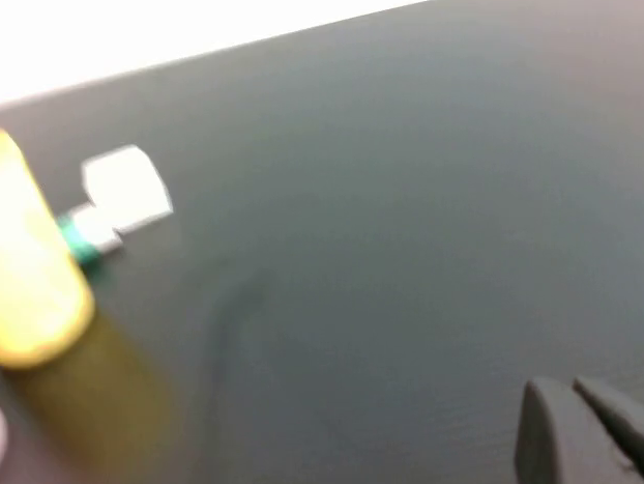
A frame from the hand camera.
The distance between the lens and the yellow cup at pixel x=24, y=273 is 0.24 meters.
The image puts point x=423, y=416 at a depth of 0.20 meters.
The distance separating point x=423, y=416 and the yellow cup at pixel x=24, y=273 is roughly 0.16 meters.
